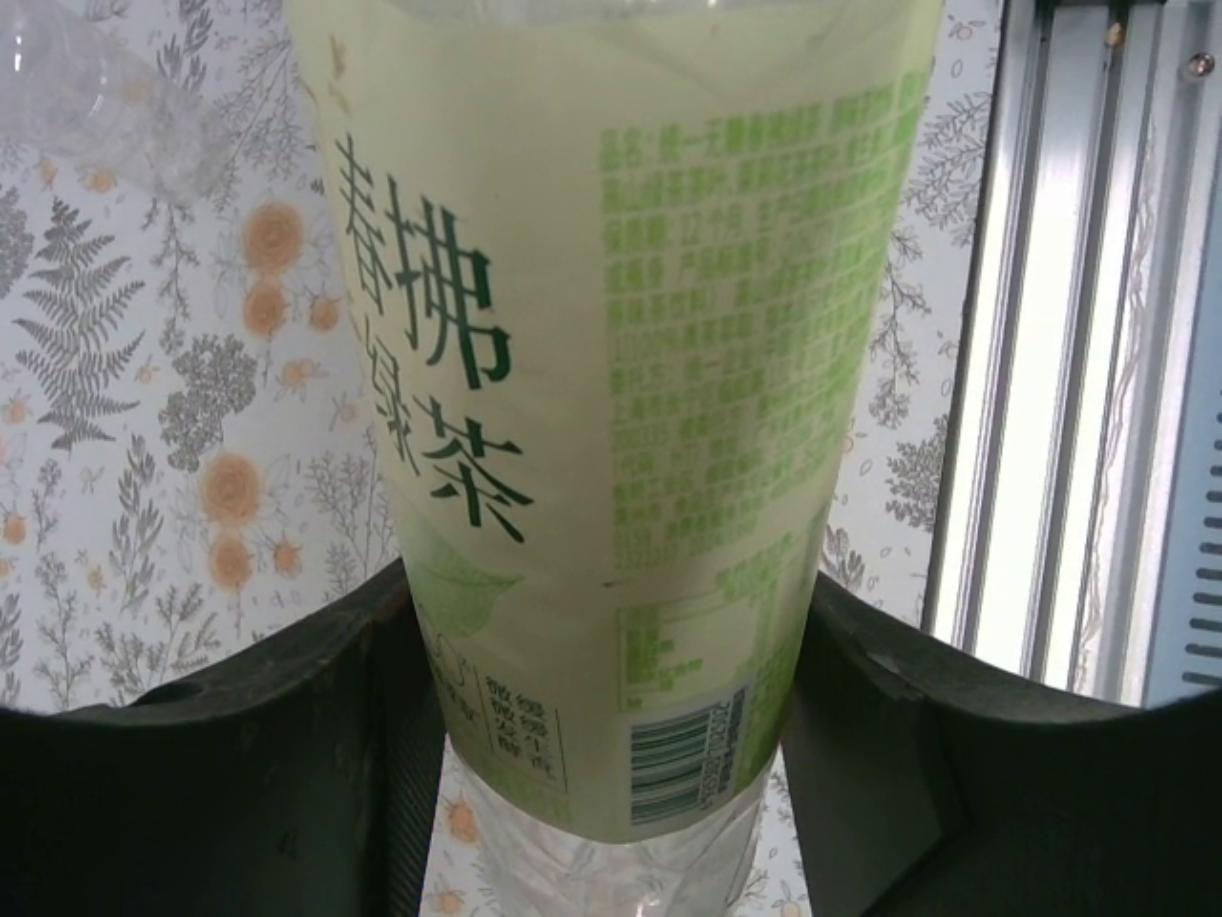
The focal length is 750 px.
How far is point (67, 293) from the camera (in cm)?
46.2
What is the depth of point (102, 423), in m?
0.45
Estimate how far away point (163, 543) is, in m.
0.44
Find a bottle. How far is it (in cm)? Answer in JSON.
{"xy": [83, 100], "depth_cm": 35.7}
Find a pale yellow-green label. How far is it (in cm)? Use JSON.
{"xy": [613, 230], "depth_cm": 5.1}
